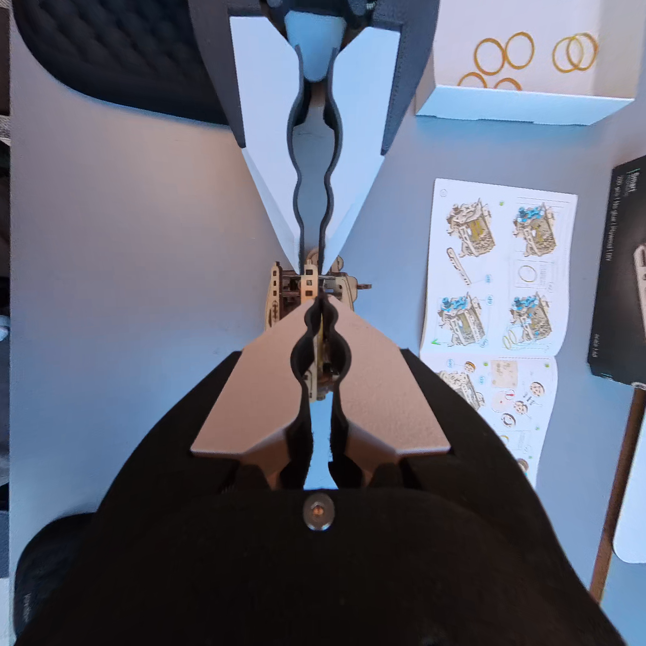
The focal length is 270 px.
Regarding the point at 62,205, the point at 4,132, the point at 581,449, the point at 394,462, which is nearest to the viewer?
the point at 394,462

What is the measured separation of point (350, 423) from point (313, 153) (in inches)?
8.81

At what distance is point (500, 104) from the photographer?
8.43 inches

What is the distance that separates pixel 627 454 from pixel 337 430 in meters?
0.41

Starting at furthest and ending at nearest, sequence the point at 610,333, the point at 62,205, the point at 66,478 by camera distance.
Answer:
the point at 610,333
the point at 66,478
the point at 62,205

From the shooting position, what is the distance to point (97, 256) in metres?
0.21

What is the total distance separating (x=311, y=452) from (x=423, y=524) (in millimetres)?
215

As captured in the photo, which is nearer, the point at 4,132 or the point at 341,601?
the point at 341,601

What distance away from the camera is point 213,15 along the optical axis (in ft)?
0.32

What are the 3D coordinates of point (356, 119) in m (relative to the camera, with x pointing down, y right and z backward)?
(-0.087, 0.014, -0.116)

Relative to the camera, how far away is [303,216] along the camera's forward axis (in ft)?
0.74

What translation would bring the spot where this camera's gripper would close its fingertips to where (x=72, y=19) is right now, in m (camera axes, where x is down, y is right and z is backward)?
(-0.184, -0.161, -0.023)

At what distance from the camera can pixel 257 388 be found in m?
0.08

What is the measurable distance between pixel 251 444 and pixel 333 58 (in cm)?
14.1

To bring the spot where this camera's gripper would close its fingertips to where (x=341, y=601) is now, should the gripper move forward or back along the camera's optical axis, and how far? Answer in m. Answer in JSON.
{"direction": "back", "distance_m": 0.113}

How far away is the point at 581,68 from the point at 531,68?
4.8 cm

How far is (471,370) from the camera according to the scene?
25.7 centimetres

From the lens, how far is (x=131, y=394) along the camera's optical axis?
224 mm

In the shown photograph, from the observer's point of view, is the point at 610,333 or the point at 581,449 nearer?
the point at 610,333

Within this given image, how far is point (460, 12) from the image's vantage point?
222mm

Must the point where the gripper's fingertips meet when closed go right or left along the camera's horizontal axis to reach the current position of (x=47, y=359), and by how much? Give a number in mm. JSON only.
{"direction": "left", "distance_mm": 215}

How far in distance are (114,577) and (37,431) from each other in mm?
268

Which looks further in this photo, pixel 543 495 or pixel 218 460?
pixel 543 495

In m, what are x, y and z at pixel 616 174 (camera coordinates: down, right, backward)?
(-0.137, 0.271, -0.250)

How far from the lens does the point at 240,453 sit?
6.4 cm

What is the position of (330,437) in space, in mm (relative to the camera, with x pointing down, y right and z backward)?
(103, 7, -243)

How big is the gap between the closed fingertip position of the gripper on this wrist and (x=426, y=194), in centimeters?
15.9
